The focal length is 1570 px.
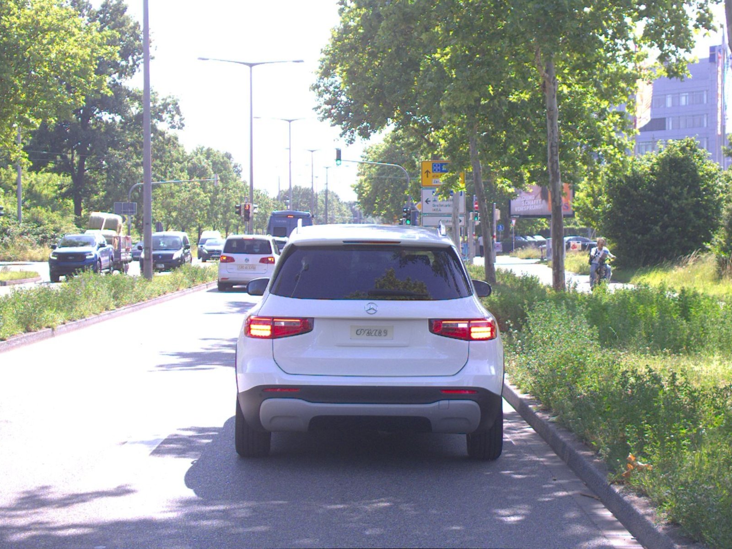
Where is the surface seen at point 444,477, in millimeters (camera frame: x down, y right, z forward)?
(1311, 513, 10178)

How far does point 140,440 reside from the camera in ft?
38.6

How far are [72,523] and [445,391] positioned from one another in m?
2.66

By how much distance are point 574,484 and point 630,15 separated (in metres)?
18.9

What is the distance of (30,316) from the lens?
893 inches

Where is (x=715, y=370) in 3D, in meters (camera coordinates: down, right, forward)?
(0.94, 3.44, 15.42)

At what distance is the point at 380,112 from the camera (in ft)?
229

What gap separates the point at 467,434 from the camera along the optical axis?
10023mm

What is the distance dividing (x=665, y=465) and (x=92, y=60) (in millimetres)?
52955

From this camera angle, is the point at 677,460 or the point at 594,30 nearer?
the point at 677,460

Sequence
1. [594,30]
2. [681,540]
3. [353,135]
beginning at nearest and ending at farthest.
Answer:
[681,540], [594,30], [353,135]

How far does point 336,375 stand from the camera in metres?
10.0

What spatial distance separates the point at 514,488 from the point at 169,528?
7.90ft

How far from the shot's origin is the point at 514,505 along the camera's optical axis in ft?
30.2

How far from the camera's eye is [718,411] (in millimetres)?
11683

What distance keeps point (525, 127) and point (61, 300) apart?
1756 cm

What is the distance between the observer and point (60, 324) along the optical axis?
23.6m

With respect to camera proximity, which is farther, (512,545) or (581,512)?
(581,512)

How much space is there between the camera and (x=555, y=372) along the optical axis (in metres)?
14.5

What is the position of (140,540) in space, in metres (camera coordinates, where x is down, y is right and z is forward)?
(1.34, -1.14, 7.97)

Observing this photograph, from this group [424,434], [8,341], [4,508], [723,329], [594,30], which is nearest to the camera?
[4,508]

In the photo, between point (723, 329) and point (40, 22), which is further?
point (40, 22)

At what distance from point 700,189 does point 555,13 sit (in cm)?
3553
